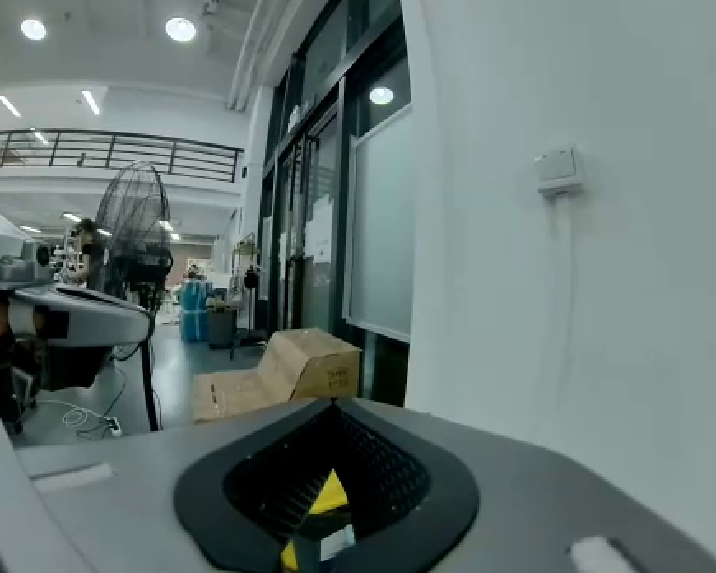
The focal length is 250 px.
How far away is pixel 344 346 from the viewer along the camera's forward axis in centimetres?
117.9

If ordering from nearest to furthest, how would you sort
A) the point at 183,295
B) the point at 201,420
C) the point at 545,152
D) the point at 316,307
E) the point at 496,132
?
the point at 545,152, the point at 496,132, the point at 201,420, the point at 316,307, the point at 183,295

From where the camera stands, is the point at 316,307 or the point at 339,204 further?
the point at 316,307

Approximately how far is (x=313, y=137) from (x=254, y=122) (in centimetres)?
252.7

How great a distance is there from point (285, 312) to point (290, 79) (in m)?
3.50

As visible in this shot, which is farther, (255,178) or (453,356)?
(255,178)

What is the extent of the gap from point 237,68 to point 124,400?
214.16 inches

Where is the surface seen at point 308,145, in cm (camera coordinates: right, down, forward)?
(-47.9, -141.0, 223.6)

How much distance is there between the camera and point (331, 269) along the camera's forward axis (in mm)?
1658

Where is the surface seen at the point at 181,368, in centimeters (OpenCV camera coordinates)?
(-196.8, 94.5, 234.8)

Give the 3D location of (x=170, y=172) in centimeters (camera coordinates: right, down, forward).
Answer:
(-362.8, -222.2, 378.0)

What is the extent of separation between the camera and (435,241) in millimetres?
638

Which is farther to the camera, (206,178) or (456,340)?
(206,178)

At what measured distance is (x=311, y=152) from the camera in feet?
7.29

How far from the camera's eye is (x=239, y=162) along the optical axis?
4535 millimetres

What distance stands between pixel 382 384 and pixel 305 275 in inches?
46.38

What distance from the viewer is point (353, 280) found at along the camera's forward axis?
162.6cm

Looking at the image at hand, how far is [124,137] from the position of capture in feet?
10.37

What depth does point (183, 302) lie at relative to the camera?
3.20 metres

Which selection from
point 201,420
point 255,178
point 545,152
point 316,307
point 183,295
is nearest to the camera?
point 545,152

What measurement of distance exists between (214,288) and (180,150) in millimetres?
3106

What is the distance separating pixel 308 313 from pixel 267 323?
1258 millimetres

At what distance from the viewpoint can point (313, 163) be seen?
2205 millimetres
